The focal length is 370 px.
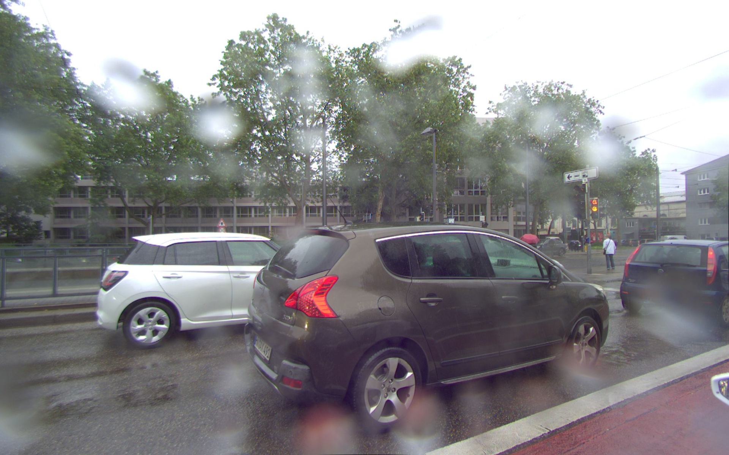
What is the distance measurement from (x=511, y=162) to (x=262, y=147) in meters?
34.0

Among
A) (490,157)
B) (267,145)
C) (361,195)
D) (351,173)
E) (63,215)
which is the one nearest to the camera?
(267,145)

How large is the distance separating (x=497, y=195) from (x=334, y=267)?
1799 inches

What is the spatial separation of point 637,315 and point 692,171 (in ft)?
302

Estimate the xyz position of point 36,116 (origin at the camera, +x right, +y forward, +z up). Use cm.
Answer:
(-2461, 2780, 811)

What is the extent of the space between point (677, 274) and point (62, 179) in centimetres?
3762

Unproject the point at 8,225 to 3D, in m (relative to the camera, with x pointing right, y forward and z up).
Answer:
(-54.52, 56.89, 0.78)

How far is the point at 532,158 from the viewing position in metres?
54.9

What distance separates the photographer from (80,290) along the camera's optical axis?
696cm

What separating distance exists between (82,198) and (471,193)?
60.9 m

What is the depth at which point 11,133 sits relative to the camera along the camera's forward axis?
24165mm

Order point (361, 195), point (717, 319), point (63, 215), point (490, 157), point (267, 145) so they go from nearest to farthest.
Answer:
point (717, 319) < point (267, 145) < point (361, 195) < point (490, 157) < point (63, 215)

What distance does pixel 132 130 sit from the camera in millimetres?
44574

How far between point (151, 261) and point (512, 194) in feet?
182

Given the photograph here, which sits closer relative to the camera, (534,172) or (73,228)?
(534,172)

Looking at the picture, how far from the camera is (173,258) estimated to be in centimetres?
525

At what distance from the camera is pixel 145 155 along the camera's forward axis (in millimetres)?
43758

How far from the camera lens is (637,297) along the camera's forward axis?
7.03 m

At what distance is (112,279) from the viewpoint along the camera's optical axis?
483 cm

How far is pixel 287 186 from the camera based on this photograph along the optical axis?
35.6 meters

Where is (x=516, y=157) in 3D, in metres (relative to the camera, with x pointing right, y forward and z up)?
(17.70, 44.39, 8.29)

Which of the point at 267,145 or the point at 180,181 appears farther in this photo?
the point at 180,181

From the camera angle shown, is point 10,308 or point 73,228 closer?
point 10,308
